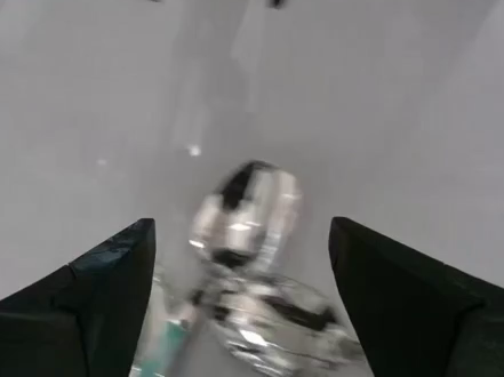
<question>From this vantage point, how far off is the shiny bowl seen at [246, 208], in mm?</question>
<answer>174</answer>
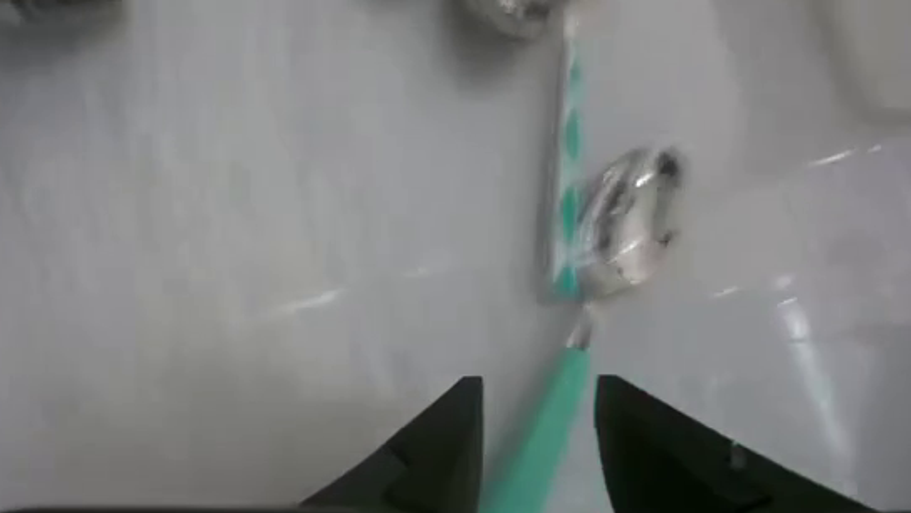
<question>From this vantage point, how far off is the mint-green spoon seen at [525, 460], in mm?</question>
<answer>160</answer>
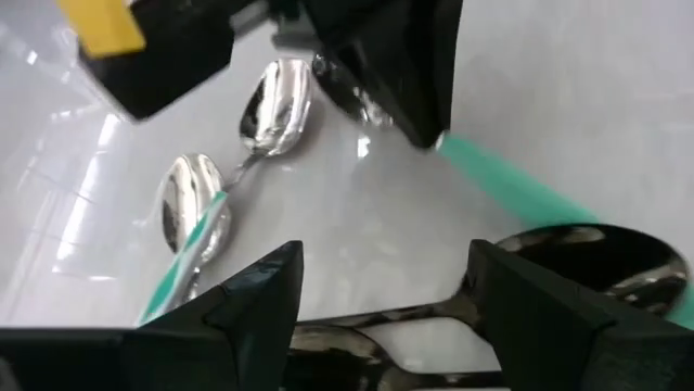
<question>From this vantage point, how far off is the black-handled spoon seen at [591, 254], in mm?</question>
<answer>116</answer>
